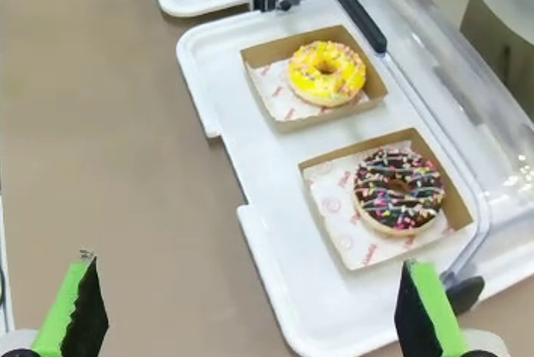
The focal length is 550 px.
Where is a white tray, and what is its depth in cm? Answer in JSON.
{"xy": [336, 314], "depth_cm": 48.3}
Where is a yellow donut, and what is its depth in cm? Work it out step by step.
Position in the image: (325, 70)
Edges: (289, 73), (364, 73)
Span in pixels = 364 - 289 = 75 px
True span ≈ 9.0 cm
Depth = focal length · true span / span in pixels = 550 · 9.0 / 75 = 66.0 cm
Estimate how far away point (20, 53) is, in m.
0.760
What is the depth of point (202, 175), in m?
0.603
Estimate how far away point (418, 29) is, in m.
0.470
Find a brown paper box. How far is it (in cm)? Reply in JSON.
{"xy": [279, 50], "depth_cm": 68.6}
